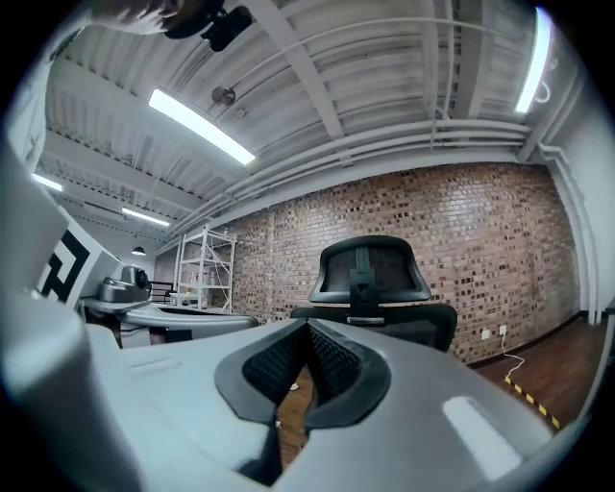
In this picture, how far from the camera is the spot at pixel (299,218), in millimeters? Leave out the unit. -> 2014
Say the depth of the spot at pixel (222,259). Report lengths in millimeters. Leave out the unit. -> 2627
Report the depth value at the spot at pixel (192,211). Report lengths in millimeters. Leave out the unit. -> 2750
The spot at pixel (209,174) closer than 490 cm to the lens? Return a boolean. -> True
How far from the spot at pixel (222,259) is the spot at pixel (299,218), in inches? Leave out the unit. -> 72.1
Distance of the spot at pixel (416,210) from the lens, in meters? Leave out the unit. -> 1.350
